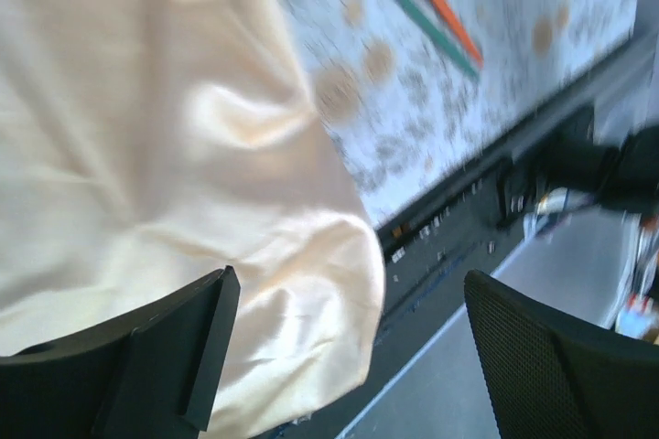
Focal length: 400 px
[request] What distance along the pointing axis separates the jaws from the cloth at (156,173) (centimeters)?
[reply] 6.9cm.
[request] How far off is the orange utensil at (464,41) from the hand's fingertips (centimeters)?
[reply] 25.3cm.
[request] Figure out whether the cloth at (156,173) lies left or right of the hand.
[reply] Left.
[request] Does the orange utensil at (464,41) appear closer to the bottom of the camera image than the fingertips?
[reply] No.
